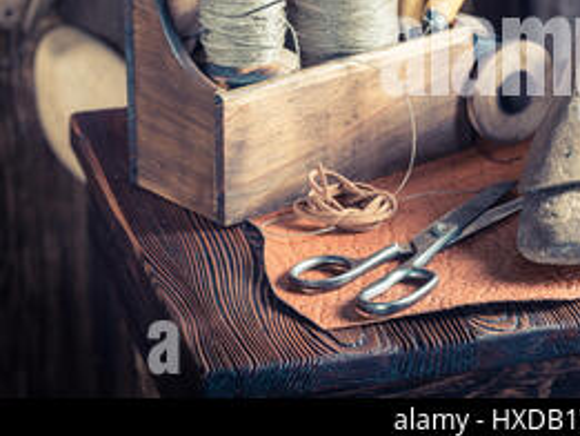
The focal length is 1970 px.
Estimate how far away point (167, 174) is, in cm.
128.9
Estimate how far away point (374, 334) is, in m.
1.145
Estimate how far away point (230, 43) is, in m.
1.246
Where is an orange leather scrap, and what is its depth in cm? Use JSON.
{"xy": [498, 250], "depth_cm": 122.5}
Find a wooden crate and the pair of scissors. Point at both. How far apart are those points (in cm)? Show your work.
Wooden crate: pixel (278, 112), depth: about 125.2 cm
Pair of scissors: pixel (410, 254), depth: about 121.8 cm
Gap across the image: about 12.2 cm
Depth gap = 125.2 - 121.8 = 3.4 cm
Distance = sqrt(gap across the image^2 + depth gap^2) = sqrt(12.2^2 + 3.4^2) = 12.7 cm
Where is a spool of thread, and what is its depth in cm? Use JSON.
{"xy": [243, 10], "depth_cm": 123.8}
